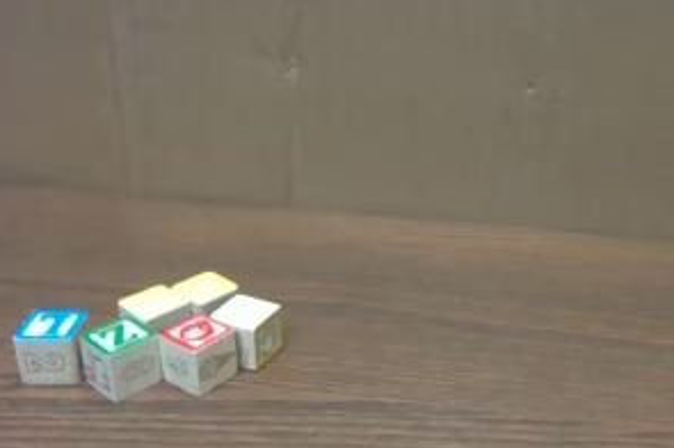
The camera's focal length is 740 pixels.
Quick one: is the pale cube located at (x=46, y=339) under 60mm wide? (Y/N)
Y
What's the depth of the pale cube located at (x=46, y=339) in this frame? No need to be exact.
About 393mm
